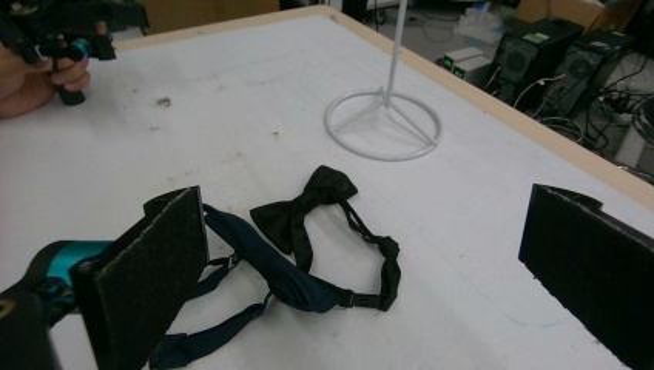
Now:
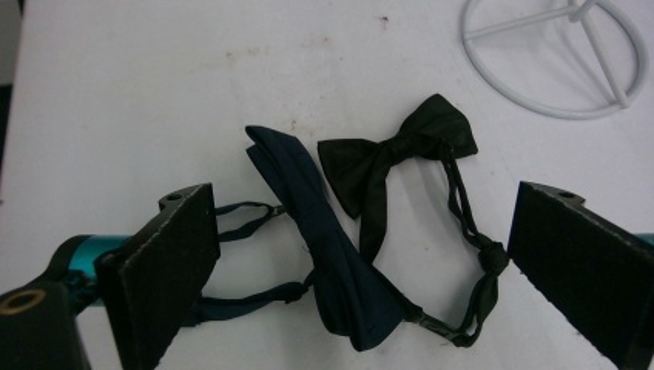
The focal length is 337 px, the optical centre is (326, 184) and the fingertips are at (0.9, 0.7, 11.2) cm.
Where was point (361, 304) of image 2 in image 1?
[306, 291]
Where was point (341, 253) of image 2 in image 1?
[284, 264]
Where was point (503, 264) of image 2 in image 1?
[395, 248]
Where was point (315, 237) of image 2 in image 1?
[262, 262]
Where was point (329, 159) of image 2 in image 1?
[260, 219]
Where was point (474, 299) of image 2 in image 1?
[383, 274]
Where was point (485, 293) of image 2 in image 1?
[389, 269]
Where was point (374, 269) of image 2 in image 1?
[310, 275]
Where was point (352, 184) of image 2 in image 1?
[279, 228]
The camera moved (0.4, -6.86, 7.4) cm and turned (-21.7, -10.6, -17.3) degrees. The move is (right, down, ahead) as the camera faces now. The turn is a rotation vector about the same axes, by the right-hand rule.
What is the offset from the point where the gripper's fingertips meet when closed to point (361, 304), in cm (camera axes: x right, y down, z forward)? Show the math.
Same point in image 1: (306, 291)
Lens distortion: small
With the camera's turn undone = (306, 291) rotated by (21.7, 10.6, 17.3) degrees = (357, 161)
Disparity in y = 161 - 304 = -143 px
Pixels from centre = 161 - 184 = -23 px
Depth = (focal length * move down - pixels from centre * move ahead) / disparity = (337 * (-6.86) - (-23) * 7.4) / (-143) = (-2311.82 - (-170.2)) / (-143) = -2141.62 / (-143) = 15.0 cm
Right of the camera = (x - centre x) * depth / focal length = (361 - 326) * 15.0 / 337 = 1.6 cm
Down from the camera = (y - centre y) * depth / focal length = (304 - 184) * 15.0 / 337 = 5.3 cm
Offset = (right, down, depth) - fingertips = (1.6, 5.3, 15.0) - (0.9, 0.7, 11.2) = (0.7, 4.6, 3.8) cm
Would closing now pinch that exact spot? no
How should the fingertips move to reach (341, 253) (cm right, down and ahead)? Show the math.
Same point in image 1: (284, 264)
Lens distortion: small
With the camera's turn undone = (284, 264) rotated by (21.7, 10.6, 17.3) degrees = (344, 130)
Disparity in y = 130 - 253 = -123 px
Pixels from centre = 130 - 184 = -54 px
Depth = (focal length * move down - pixels from centre * move ahead) / disparity = (337 * (-6.86) - (-54) * 7.4) / (-123) = (-2311.82 - (-399.6)) / (-123) = -1912.22 / (-123) = 15.5 cm
Right of the camera = (x - centre x) * depth / focal length = (341 - 326) * 15.5 / 337 = 0.7 cm
Down from the camera = (y - centre y) * depth / focal length = (253 - 184) * 15.5 / 337 = 3.2 cm
Offset = (right, down, depth) - fingertips = (0.7, 3.2, 15.5) - (0.9, 0.7, 11.2) = (-0.2, 2.5, 4.3) cm
Would closing now pinch that exact spot? no
